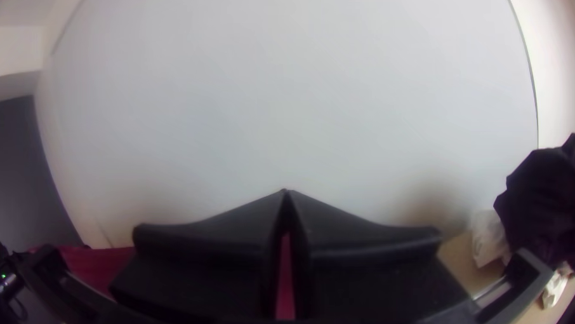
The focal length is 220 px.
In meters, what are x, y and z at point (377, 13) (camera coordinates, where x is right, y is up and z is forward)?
(0.195, 0.313, 0.359)

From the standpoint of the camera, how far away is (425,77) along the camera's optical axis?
38.8 centimetres

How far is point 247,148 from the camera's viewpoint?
1.593ft

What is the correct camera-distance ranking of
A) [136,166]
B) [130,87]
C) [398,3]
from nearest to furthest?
[398,3]
[130,87]
[136,166]

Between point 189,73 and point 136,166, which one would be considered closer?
point 189,73

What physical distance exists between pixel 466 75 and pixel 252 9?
531mm

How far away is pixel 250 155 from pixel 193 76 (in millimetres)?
229

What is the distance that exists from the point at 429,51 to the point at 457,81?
104 millimetres

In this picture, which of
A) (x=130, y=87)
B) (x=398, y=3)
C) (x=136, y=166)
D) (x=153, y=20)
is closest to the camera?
(x=398, y=3)

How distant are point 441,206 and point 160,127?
2.549ft

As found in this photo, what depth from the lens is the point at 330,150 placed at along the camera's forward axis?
1.529 feet

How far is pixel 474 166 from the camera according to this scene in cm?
42.7

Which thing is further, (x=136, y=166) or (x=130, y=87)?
(x=136, y=166)

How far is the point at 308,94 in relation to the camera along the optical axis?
0.43 m

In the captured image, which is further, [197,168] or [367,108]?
[197,168]

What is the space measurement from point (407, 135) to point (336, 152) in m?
0.17

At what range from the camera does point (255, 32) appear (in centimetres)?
40.2

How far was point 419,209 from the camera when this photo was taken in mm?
484

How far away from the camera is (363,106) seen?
0.43m

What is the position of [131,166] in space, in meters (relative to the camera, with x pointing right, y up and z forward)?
(-0.483, -0.027, 0.553)

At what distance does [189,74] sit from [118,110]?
29.4 cm

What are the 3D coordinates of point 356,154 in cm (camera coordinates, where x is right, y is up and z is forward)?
(15.1, 1.4, 46.2)

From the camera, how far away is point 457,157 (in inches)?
16.95
